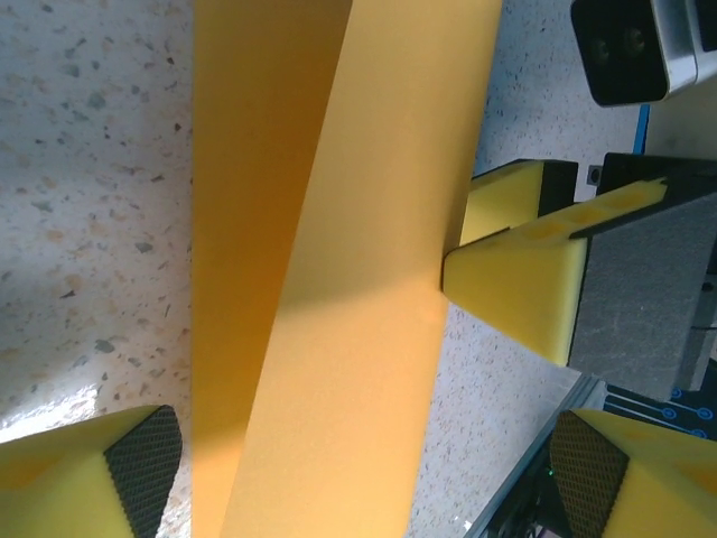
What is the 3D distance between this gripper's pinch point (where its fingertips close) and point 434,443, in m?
0.189

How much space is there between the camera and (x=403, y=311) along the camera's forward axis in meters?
0.119

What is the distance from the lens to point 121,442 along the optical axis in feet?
0.240

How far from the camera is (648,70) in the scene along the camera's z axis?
14.3 centimetres

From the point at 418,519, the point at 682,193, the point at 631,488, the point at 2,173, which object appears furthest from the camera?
the point at 418,519

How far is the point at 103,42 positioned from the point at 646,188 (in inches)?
5.60

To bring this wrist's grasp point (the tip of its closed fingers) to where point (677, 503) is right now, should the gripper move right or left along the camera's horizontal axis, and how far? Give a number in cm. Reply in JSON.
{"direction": "right", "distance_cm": 4.1}

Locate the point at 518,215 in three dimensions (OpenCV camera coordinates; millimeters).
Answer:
(68, -22, 185)

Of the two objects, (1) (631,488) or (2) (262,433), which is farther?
(2) (262,433)

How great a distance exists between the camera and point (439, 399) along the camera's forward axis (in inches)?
10.09

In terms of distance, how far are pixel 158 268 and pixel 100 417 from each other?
0.142 feet

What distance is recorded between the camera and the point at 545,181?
0.600 ft

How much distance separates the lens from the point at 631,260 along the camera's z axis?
108mm

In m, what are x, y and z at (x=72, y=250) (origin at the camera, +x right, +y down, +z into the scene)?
(-0.065, -0.004, 0.099)

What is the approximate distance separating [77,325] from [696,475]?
125 millimetres

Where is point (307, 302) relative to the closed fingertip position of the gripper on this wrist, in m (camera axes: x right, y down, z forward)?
(-0.012, -0.027, 0.003)

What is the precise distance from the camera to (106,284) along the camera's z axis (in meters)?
0.106

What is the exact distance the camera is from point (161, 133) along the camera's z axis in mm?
109

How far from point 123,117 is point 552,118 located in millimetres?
284

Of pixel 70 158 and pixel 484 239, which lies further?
pixel 484 239

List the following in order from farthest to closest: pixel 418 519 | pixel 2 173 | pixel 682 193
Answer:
pixel 418 519 > pixel 682 193 > pixel 2 173

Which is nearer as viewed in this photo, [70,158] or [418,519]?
[70,158]

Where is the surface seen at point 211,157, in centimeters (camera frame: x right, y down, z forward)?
(-3.7, -2.8, 11.1)

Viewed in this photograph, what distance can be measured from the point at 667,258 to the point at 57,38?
0.485 feet

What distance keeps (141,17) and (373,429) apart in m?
0.118

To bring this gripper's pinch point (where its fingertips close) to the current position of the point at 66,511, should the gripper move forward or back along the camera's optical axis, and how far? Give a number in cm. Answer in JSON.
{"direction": "back", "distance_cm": 3.3}

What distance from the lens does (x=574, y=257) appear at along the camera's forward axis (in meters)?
0.106
